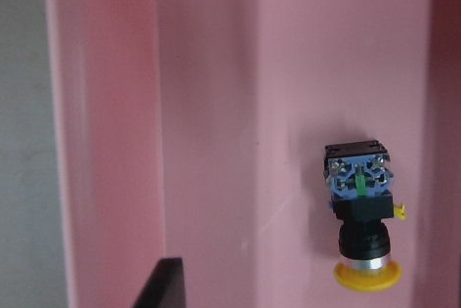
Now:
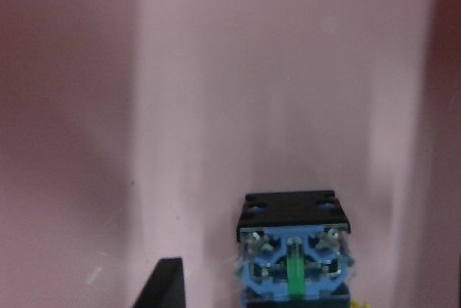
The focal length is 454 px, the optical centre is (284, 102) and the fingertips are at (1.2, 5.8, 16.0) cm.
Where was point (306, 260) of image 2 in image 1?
[366, 175]
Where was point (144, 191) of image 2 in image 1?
[264, 148]
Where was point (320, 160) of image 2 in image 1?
[368, 123]
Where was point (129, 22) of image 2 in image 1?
[253, 52]
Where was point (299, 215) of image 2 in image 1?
[360, 151]
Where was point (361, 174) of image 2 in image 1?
[394, 129]
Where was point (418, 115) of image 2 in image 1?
[426, 93]
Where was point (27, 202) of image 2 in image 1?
[197, 159]
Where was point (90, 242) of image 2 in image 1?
[233, 180]
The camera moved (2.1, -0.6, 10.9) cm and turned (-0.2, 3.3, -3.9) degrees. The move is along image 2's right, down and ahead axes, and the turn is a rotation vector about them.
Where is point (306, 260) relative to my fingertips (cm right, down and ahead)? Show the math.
Same point in image 1: (366, 175)
Lens distortion: small
Corrected for the turn = (366, 175) rotated by (0.2, -3.3, 3.9) degrees = (334, 177)
Parallax in y = 177 - 260 = -83 px
Pixels from centre = 177 - 102 = 75 px
Depth = (focal length * move down - pixels from centre * move ahead) / parallax = (454 * (-0.6) - 75 * 10.9) / (-83) = (-272.4 - 817.5) / (-83) = -1089.9 / (-83) = 13.1 cm
Right of the camera = (x - centre x) * depth / focal length = (306 - 284) * 13.1 / 454 = 0.6 cm
Down from the camera = (y - centre y) * depth / focal length = (260 - 102) * 13.1 / 454 = 4.6 cm
Offset = (right, down, depth) - fingertips = (0.6, 4.6, 13.1) - (1.2, 5.8, 16.0) = (-0.6, -1.2, -2.9) cm
Between the fingers? maybe
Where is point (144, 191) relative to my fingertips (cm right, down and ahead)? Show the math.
Same point in image 1: (264, 148)
Lens distortion: small
Corrected for the turn = (264, 148) rotated by (0.2, -3.3, 3.9) degrees = (235, 144)
Parallax in x = 235 - 144 = 91 px
Pixels from centre = 235 - 284 = -49 px
Depth = (focal length * move right - pixels from centre * move ahead) / parallax = (454 * 2.1 - (-49) * 10.9) / 91 = (953.4 - (-534.1)) / 91 = 1487.5 / 91 = 16.3 cm
Right of the camera = (x - centre x) * depth / focal length = (144 - 284) * 16.3 / 454 = -5.0 cm
Down from the camera = (y - centre y) * depth / focal length = (191 - 102) * 16.3 / 454 = 3.2 cm
Offset = (right, down, depth) - fingertips = (-5.0, 3.2, 16.3) - (1.2, 5.8, 16.0) = (-6.2, -2.6, 0.3) cm
Between the fingers? no
